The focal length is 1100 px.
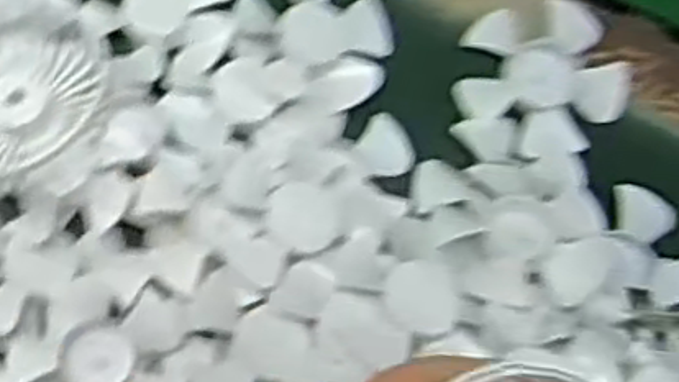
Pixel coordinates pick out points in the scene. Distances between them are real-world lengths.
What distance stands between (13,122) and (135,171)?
0.057 metres

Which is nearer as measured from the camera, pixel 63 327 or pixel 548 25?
pixel 63 327

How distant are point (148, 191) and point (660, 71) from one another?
0.239 metres

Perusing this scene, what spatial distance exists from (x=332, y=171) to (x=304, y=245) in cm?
4.3

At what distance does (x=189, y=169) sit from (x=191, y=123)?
0.024 meters

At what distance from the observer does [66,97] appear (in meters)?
0.465

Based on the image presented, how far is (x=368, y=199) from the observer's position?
18.85 inches

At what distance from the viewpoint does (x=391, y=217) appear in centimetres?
47.8

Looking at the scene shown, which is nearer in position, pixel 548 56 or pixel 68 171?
pixel 68 171

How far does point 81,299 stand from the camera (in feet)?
1.509

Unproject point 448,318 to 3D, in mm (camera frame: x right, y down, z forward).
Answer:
(42, 50, 437)

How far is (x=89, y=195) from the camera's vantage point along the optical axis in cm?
45.9

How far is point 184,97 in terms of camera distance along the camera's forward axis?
1.619 ft

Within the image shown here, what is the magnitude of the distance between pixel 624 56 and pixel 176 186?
0.210 metres

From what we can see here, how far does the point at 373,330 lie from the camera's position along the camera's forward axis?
0.438 metres

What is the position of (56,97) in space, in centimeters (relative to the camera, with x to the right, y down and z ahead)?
(-12.2, -4.0, 46.5)

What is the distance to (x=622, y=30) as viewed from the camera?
1.707ft

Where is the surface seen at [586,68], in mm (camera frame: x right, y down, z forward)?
(109, -55, 501)

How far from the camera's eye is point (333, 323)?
444 mm

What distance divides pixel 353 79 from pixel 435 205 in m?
0.068

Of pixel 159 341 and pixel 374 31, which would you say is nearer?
pixel 159 341
